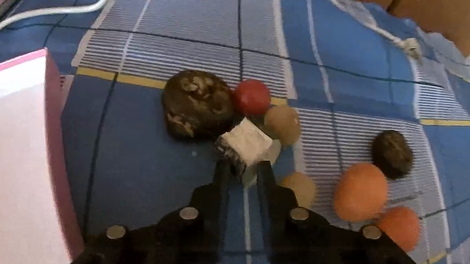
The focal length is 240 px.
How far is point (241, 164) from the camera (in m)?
0.12
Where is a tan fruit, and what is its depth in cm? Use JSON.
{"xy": [283, 124], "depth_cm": 14.8}
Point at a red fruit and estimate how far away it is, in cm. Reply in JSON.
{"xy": [252, 97], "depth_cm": 15.1}
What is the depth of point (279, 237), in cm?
6.5
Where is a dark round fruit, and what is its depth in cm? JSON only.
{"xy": [392, 154], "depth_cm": 16.0}
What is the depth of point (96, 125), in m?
0.13
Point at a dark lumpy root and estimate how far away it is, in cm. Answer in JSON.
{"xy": [197, 108], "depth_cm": 13.3}
